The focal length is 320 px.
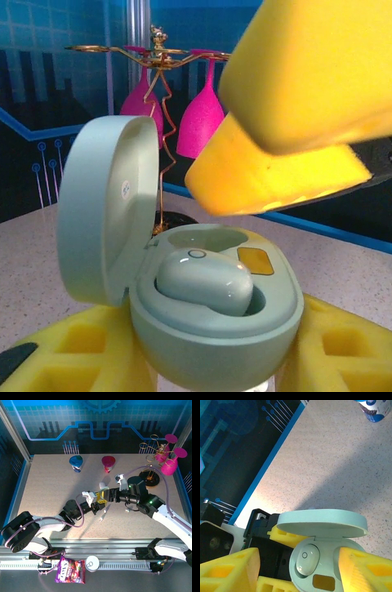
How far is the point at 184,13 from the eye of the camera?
688mm

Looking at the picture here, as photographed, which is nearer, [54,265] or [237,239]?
[237,239]

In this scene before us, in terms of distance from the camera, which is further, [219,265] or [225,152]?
[225,152]

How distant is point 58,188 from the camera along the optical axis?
0.689 m

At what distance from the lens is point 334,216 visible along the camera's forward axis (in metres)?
0.643

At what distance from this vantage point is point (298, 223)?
67.3cm

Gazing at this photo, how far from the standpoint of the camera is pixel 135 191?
0.096 meters

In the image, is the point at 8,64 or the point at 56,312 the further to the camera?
the point at 8,64

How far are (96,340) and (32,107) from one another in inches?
24.98

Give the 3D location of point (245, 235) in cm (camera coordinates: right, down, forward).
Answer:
(1.5, 1.2, 9.7)

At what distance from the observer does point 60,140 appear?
66.8 cm

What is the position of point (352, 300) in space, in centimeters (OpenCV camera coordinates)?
(21.6, 14.5, 42.6)

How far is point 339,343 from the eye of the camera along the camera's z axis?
0.064 metres

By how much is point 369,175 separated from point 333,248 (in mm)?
492

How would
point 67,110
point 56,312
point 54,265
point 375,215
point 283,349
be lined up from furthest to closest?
1. point 67,110
2. point 375,215
3. point 54,265
4. point 56,312
5. point 283,349

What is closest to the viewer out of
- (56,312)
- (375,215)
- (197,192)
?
(197,192)

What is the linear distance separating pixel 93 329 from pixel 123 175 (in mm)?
38

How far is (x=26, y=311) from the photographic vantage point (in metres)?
0.393

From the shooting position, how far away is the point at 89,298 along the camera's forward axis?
0.063 metres

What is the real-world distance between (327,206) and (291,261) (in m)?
0.196

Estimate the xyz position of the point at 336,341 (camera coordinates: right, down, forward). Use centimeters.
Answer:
(2.9, 3.0, 6.4)

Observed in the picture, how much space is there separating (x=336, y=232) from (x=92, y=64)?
624 mm

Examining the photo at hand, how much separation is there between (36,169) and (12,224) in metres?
0.114
